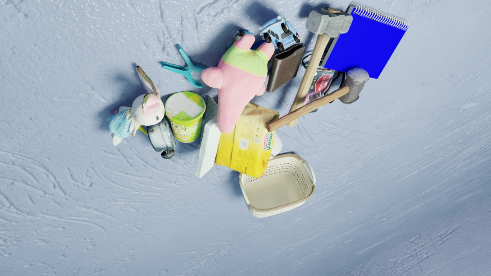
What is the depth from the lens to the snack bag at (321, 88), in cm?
102.5
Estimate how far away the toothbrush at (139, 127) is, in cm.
89.8
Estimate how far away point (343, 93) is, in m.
0.89
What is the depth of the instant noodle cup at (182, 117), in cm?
89.4
